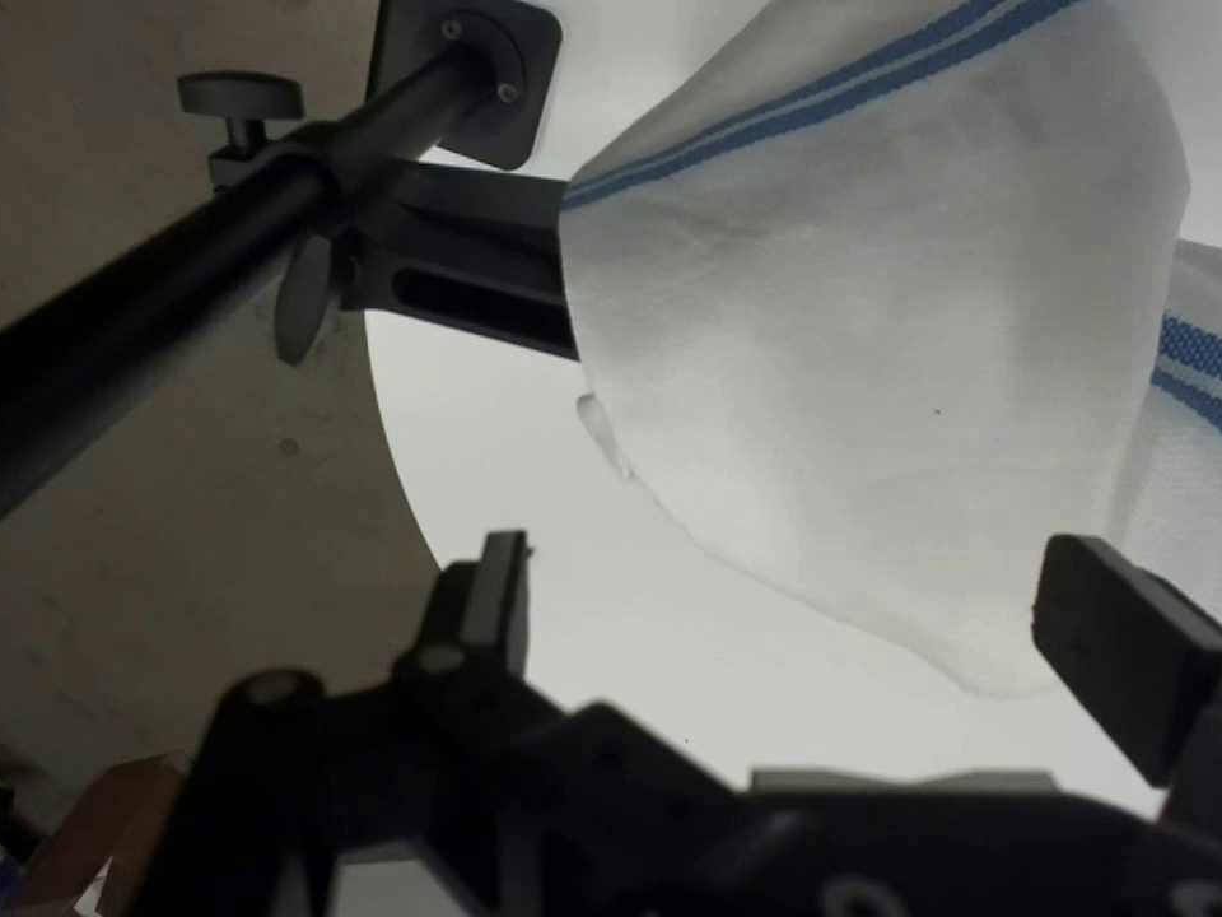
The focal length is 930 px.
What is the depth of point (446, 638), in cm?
12.2
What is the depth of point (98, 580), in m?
1.93
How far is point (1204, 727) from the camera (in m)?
0.10
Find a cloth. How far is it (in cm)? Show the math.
Position in the image: (927, 361)
Endpoints: (717, 557), (1179, 146)
Size in pixels = √((1179 - 717)² + (557 - 146)²) = 618 px
Physical size ≈ 13.6 cm
Depth = focal length · physical size / size in pixels = 930 · 13.6 / 618 = 20.5 cm
